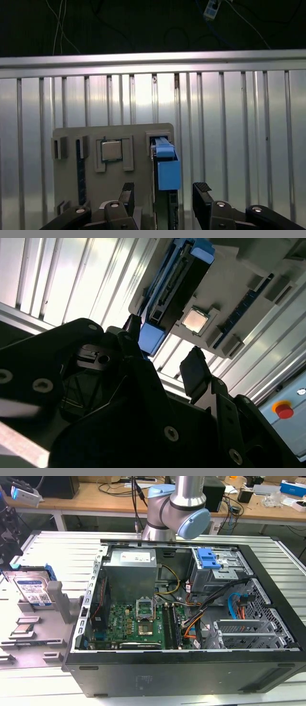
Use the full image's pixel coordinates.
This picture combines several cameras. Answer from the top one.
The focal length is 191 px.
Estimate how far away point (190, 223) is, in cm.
33.4
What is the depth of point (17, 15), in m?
1.182
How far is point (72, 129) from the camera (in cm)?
32.5
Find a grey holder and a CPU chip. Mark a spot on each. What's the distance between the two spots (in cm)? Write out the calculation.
Grey holder: pixel (67, 192), depth ≈ 32.3 cm
CPU chip: pixel (111, 151), depth ≈ 31.5 cm
Difference in the image plane ≈ 10.6 cm
Depth difference = 32.3 - 31.5 = 0.8 cm
Straight-line distance = √(difference in the image plane² + depth difference²) = √(10.6² + 0.8²) = 10.6 cm
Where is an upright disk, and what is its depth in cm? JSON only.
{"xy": [167, 173], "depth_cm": 17.5}
